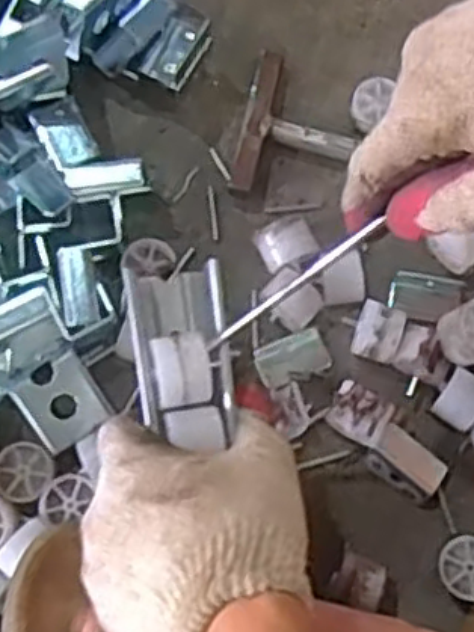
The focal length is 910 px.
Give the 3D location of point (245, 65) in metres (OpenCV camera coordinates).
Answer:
(0.006, -0.175, 0.620)

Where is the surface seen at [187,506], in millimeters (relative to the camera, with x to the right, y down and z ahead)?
(-20, 79, 392)

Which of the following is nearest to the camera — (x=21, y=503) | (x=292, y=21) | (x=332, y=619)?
(x=332, y=619)

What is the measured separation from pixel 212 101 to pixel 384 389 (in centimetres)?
22.5

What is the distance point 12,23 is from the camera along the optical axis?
58.5cm

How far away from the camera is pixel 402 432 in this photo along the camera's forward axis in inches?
22.11

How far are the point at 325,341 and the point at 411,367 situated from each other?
5.9 cm

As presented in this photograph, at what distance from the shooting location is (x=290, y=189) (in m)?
0.603

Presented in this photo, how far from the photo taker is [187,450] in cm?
42.1

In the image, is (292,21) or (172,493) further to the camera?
(292,21)

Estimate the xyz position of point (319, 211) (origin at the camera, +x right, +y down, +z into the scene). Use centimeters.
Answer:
(5.4, -6.9, 59.4)

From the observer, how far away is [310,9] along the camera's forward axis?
2.071 ft

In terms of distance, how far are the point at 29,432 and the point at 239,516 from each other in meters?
0.206

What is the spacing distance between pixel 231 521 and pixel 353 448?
0.638 feet

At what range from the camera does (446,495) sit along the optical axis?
0.558 m

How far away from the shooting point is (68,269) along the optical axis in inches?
21.66

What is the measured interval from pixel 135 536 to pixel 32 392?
0.568ft

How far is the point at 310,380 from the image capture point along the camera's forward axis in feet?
1.881

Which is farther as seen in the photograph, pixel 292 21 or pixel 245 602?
pixel 292 21

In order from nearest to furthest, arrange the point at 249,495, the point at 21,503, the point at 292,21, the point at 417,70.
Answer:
the point at 417,70, the point at 249,495, the point at 21,503, the point at 292,21

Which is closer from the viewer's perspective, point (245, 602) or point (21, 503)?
point (245, 602)

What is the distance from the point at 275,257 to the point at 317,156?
8.3cm

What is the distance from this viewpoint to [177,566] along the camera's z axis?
15.13 inches
